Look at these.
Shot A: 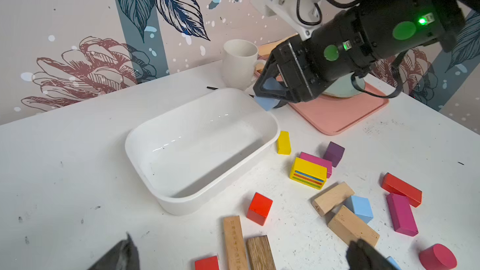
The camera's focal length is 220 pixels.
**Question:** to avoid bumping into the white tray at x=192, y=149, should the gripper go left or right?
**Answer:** right

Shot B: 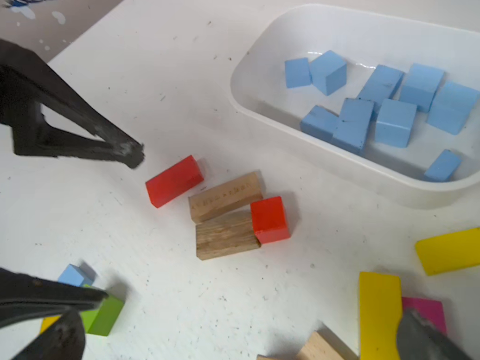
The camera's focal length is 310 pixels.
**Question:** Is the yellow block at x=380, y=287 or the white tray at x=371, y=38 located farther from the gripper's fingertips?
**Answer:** white tray

